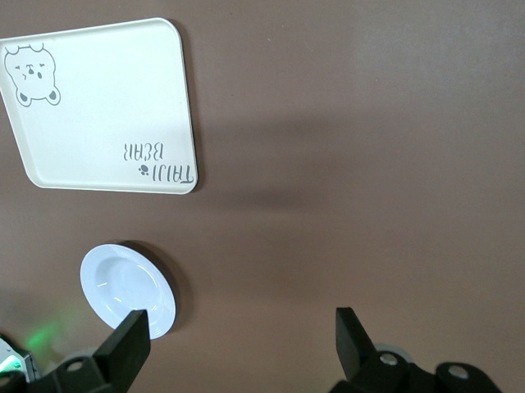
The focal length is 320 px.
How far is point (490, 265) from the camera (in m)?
0.432
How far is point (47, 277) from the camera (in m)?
0.732
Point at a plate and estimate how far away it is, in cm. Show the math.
Pixel: (120, 282)
Edges: (88, 252), (167, 331)
Size in the image = sqrt((167 - 88)**2 + (331 - 252)**2) = 112 px
Real size ~ 21.7 cm
Distance = focal length * real size / size in the image = 320 * 21.7 / 112 = 62.0 cm
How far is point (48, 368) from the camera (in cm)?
86.6
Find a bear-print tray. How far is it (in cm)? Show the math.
Pixel: (95, 96)
Edges: (86, 28), (105, 190)
Size in the image = sqrt((105 - 86)**2 + (190 - 28)**2) = 163 px
Real size ~ 27.0 cm
Distance = focal length * real size / size in the image = 320 * 27.0 / 163 = 53.0 cm
